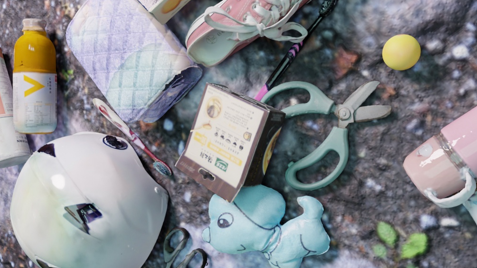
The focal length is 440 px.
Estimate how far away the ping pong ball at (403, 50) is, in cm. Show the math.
Edges: (382, 52), (420, 52)
True size parallel to the image plane ≈ 4.4 cm
Apparent size = 420 - 382 = 38 px
Depth = focal length · true size / apparent size = 440 · 4.4 / 38 = 50.9 cm
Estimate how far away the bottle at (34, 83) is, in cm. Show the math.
Edges: (34, 18), (34, 134)
True size parallel to the image plane ≈ 19.4 cm
Apparent size = 134 - 18 = 116 px
Depth = focal length · true size / apparent size = 440 · 19.4 / 116 = 73.6 cm
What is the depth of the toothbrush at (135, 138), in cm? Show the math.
Edges: (94, 98), (170, 176)
True size parallel to the image plane ≈ 17.0 cm
Apparent size = √((170 - 94)² + (176 - 98)²) = 109 px
Depth = focal length · true size / apparent size = 440 · 17.0 / 109 = 68.6 cm
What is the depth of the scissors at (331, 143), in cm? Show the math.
Edges: (378, 81), (291, 186)
True size parallel to the image plane ≈ 17.2 cm
Apparent size = √((378 - 291)² + (186 - 81)²) = 136 px
Depth = focal length · true size / apparent size = 440 · 17.2 / 136 = 55.6 cm
